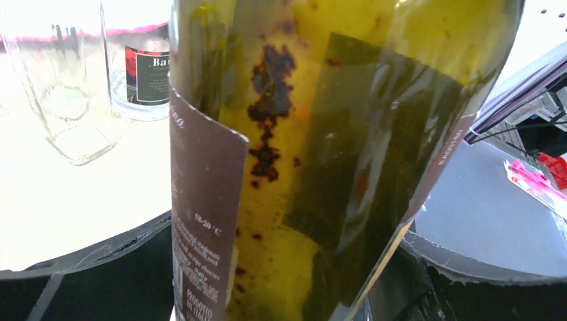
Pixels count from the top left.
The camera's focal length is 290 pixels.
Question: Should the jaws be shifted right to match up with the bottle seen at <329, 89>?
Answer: Yes.

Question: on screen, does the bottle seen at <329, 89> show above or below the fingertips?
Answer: Above.

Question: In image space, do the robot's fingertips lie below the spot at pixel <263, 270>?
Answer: No.

